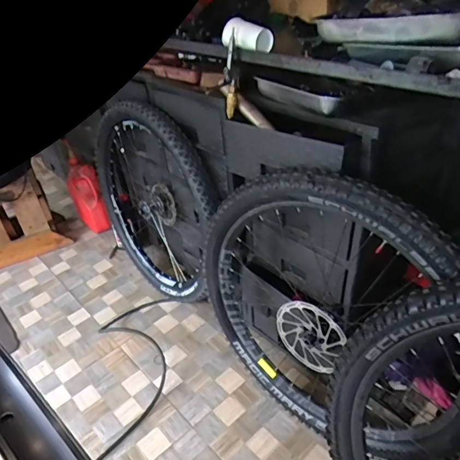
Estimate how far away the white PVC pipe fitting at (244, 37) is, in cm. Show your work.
Edges: (222, 31), (274, 40)
Physical size ≈ 11.1 cm
Size in pixels = √((274 - 222)² + (40 - 31)²) = 53 px
Focal length ≈ 420 px
Depth = focal length × physical size / size in pixels = 420 × 11.1 / 53 = 88.0 cm
